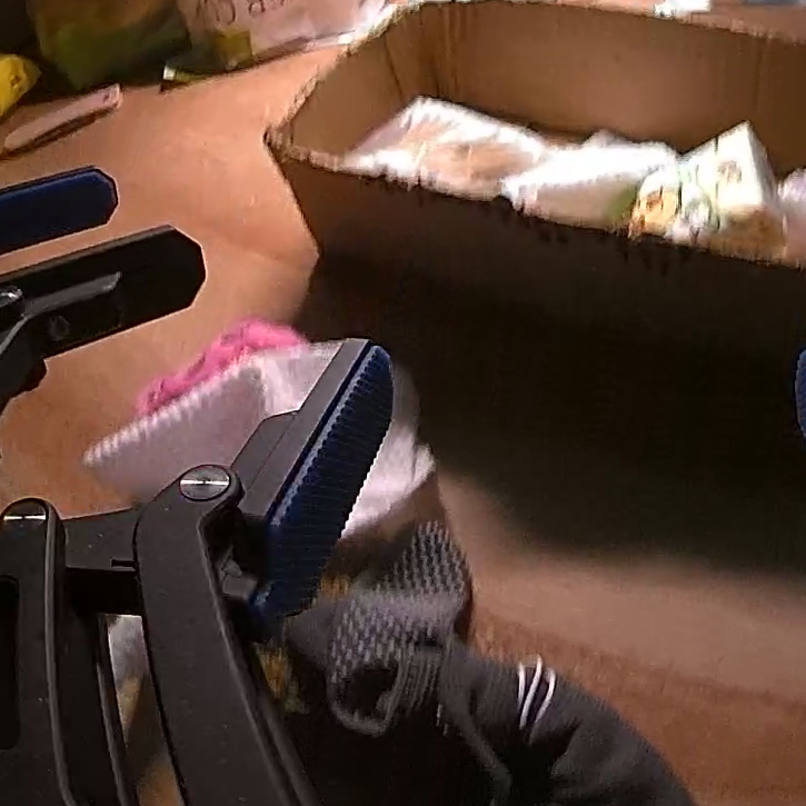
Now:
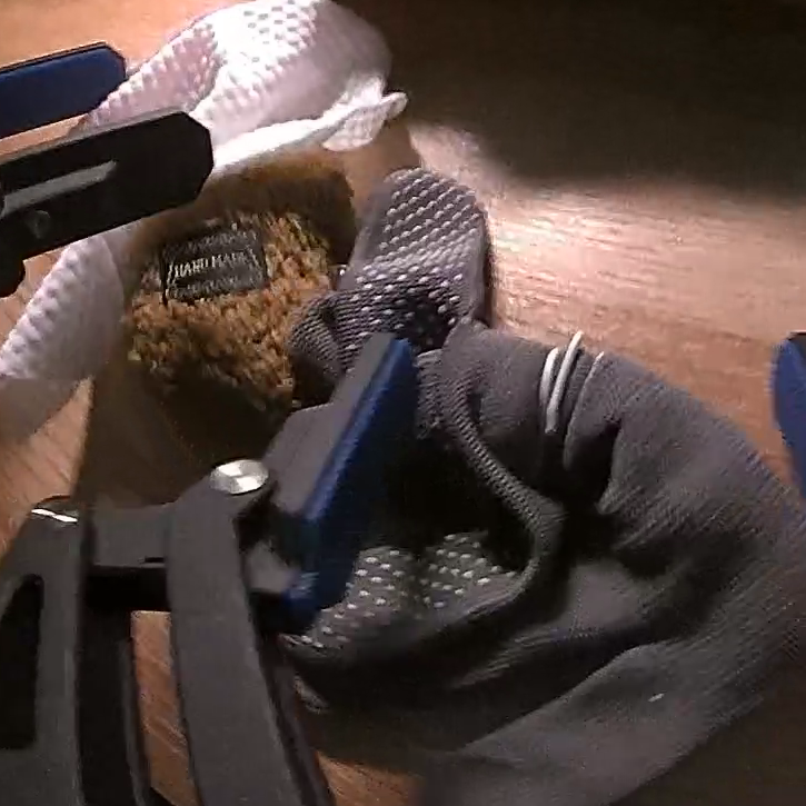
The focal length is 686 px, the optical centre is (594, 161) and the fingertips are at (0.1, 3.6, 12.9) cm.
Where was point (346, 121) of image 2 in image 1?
[387, 491]
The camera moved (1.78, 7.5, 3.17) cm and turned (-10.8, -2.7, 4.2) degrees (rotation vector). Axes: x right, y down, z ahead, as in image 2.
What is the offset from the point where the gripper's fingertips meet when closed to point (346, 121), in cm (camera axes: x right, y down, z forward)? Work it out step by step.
Match in image 1: (387, 491)
Lens distortion: too large to triangulate
Estimated depth ≈ 16.5 cm
Right of the camera ≈ -6.3 cm
Down from the camera ≈ -1.0 cm
From the fingertips = (right, down, depth) − fingertips = (-6.3, -1.0, 16.5) − (0.1, 3.6, 12.9) = (-6.4, -4.6, 3.6) cm
Between the fingers? no
